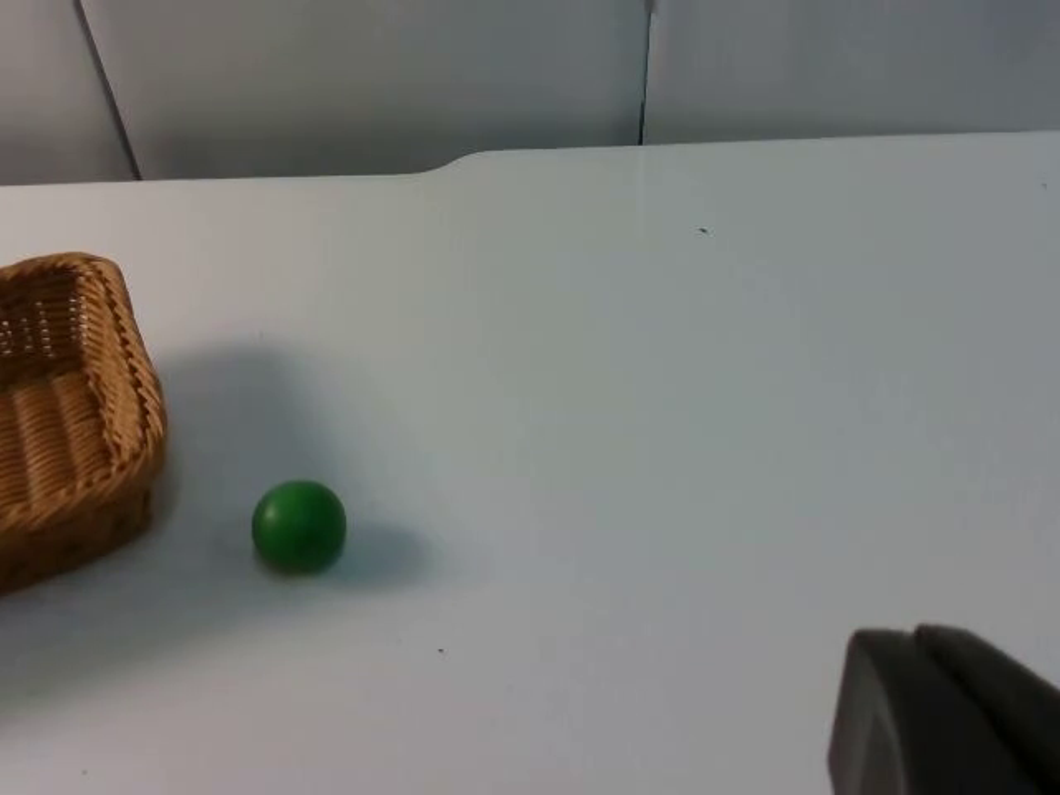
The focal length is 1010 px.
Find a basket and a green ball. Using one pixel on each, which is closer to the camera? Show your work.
Basket: at (83, 413), depth ≈ 55.0 cm
Green ball: at (300, 517), depth ≈ 46.6 cm
Comparison: 46.6 < 55.0
Closer: green ball
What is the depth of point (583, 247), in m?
0.671
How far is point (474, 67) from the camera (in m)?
0.748
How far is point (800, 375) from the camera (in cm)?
57.6
